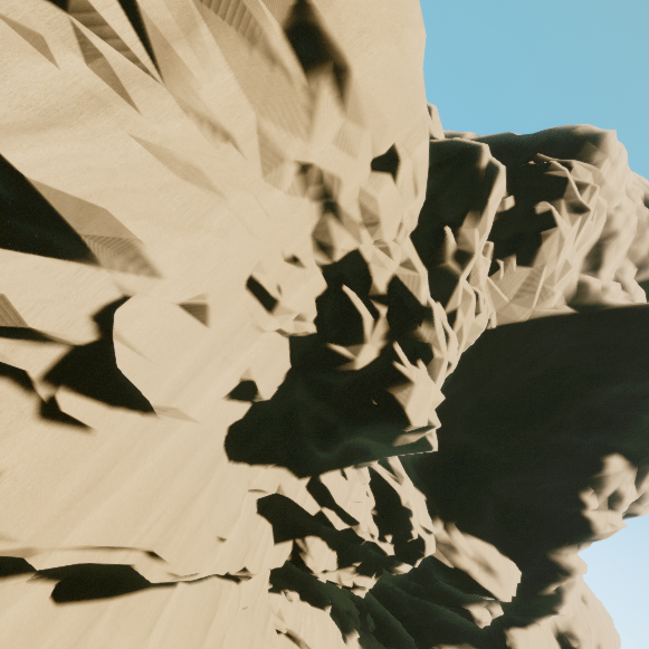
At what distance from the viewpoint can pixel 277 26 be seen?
5631 millimetres

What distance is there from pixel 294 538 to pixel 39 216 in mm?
15368

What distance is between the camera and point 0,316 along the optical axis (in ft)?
16.1

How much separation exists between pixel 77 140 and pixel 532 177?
69.4 ft

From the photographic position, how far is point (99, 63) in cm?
470

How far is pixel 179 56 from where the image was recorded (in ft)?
17.1

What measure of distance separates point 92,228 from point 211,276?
251 cm

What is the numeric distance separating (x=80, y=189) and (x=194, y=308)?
3.15 meters

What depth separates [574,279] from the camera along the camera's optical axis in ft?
69.1

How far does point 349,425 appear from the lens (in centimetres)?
1155

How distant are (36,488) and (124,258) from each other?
418 cm

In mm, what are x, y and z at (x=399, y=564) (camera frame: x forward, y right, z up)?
(20087, 4327, -13904)

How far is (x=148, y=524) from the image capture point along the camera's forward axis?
7574mm

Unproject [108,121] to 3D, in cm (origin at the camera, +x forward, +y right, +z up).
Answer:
(493, -288, 271)

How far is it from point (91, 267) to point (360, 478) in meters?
14.5

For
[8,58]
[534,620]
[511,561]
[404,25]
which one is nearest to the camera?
[8,58]

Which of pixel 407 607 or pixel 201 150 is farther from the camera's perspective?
pixel 407 607

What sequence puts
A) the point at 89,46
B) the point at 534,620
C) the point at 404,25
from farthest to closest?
1. the point at 534,620
2. the point at 404,25
3. the point at 89,46

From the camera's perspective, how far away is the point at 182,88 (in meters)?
5.56

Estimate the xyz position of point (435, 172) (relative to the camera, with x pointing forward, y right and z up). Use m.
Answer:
(12.92, 3.95, 5.40)

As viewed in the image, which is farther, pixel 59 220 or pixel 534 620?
pixel 534 620

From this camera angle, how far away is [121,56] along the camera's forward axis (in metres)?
4.90

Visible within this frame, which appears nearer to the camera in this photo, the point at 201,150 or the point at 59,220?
the point at 59,220
